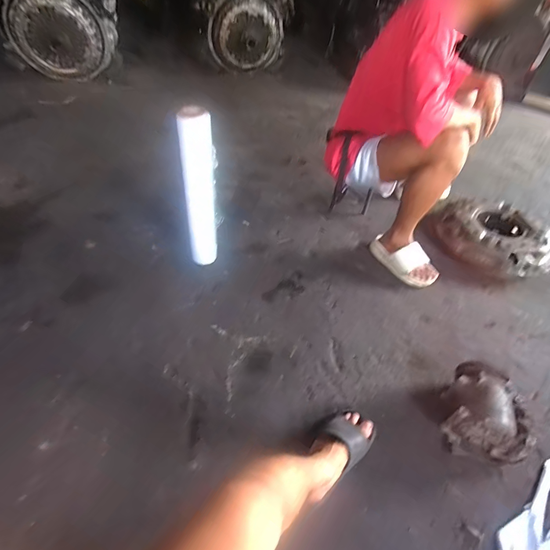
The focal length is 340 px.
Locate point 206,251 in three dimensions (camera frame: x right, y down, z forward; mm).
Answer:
(-241, -85, 1216)

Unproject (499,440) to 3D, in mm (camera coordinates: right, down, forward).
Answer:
(521, 385, 798)

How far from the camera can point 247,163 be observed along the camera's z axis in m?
1.78

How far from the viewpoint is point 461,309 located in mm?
1182

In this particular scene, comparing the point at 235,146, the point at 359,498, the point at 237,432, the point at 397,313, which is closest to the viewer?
the point at 359,498

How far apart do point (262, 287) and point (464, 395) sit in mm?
665

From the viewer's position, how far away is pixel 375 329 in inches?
42.89

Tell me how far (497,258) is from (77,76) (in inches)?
105.12

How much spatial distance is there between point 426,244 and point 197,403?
1079 millimetres

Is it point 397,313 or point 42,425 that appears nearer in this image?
point 42,425

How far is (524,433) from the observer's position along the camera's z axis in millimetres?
801

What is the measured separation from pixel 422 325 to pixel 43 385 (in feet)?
3.64

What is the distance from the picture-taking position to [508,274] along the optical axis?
1.25 m

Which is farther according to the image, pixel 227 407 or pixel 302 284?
pixel 302 284

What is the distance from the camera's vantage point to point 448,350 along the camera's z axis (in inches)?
41.61

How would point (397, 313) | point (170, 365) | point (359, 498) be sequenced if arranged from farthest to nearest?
point (397, 313) > point (170, 365) > point (359, 498)

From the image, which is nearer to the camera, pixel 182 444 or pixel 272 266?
pixel 182 444

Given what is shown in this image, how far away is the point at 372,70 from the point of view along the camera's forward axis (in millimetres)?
1086

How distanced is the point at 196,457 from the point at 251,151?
1.59 metres

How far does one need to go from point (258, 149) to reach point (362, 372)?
1.43 metres

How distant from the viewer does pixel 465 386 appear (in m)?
0.88

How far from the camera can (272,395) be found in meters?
0.91

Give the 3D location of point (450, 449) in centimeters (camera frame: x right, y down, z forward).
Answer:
(43.2, 43.0, 84.7)
